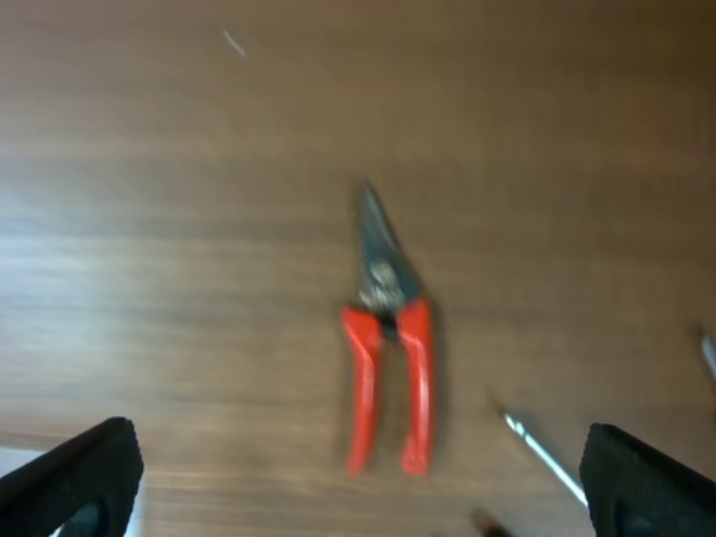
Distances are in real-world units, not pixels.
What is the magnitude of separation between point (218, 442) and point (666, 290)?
28.9 centimetres

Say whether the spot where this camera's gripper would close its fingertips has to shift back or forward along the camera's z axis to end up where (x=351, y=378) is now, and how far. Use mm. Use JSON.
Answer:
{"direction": "forward", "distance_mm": 198}

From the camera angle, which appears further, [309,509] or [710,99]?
[710,99]

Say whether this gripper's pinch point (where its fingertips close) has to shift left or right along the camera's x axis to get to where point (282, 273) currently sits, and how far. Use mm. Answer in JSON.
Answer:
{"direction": "left", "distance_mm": 47}

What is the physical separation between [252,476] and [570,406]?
0.195 m

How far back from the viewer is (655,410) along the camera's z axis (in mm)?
289

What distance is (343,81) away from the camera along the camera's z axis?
0.311 m

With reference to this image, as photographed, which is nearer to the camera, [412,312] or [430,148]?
[412,312]

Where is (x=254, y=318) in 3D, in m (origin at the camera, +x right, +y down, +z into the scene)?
(-0.064, 0.031, 0.298)

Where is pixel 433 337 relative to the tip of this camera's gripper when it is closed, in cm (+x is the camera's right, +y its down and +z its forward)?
(4.6, 0.8, 19.9)

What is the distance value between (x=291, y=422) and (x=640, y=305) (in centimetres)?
22.5

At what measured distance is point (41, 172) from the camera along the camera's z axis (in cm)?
30.8

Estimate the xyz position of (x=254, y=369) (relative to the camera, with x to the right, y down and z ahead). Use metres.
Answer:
(-0.063, 0.061, 0.295)

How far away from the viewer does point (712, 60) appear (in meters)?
0.310

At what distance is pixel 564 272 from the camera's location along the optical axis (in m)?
0.298

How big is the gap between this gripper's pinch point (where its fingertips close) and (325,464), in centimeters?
21.2

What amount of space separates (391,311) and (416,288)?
2.1 centimetres

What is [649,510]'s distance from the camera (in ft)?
0.241

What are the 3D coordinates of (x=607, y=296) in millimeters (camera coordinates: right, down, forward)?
(154, 17, 296)

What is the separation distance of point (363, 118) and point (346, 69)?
1.37 inches

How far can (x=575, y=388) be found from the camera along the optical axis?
0.291 meters

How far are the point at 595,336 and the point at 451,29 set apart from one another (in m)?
0.216

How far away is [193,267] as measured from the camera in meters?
0.301

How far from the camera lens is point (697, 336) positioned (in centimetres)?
29.3
